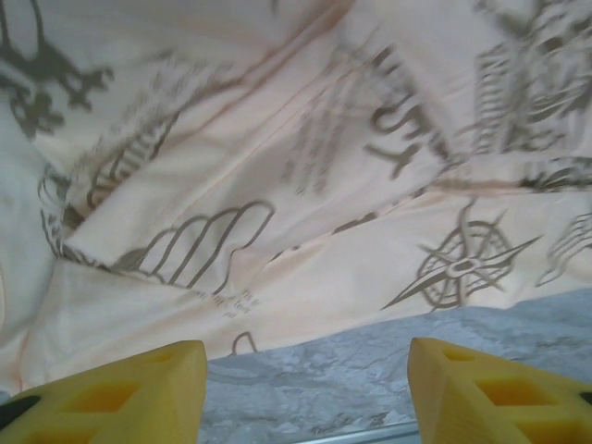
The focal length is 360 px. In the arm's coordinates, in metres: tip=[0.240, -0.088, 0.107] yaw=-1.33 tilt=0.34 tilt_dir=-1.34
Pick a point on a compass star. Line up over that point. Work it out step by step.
Compass star: pixel (460, 264)
Where the gripper would land: (242, 222)
Gap right in the image ~ 0.147 m
Gap up in the image ~ -0.063 m
Image right, in the arm's axes = (cos(yaw), sin(yaw)) = (cos(-1.33), sin(-1.33)) = (0.238, -0.971)
Image up, in the arm's axes = (-sin(yaw), cos(yaw)) = (0.971, 0.238)
Move = gap right * image right + gap up * image up = 0.147 * (0.238, -0.971) + (-0.063) * (0.971, 0.238) = (-0.026, -0.158) m
Target = tip + move = (0.240, -0.088) + (-0.026, -0.158) = (0.214, -0.246) m
Length of the move = sqrt((-0.026)**2 + (-0.158)**2) = 0.160 m
Lined up before the move (within 0.02 m)? 0.160 >= 0.02, so no
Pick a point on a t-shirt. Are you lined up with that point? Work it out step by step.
T-shirt: pixel (305, 185)
Where the gripper would land: (242, 222)
Gap right in the image ~ 0.029 m
Gap up in the image ~ 0.014 m
Image right, in the arm's axes = (cos(yaw), sin(yaw)) = (cos(-1.33), sin(-1.33)) = (0.238, -0.971)
Image up, in the arm's axes = (-sin(yaw), cos(yaw)) = (0.971, 0.238)
Move = gap right * image right + gap up * image up = 0.029 * (0.238, -0.971) + 0.014 * (0.971, 0.238) = (0.020, -0.025) m
Target = tip + move = (0.240, -0.088) + (0.020, -0.025) = (0.260, -0.113) m
Length of the move = sqrt(0.020**2 + (-0.025)**2) = 0.032 m
Lined up (within 0.02 m)? 0.032 >= 0.02, so no
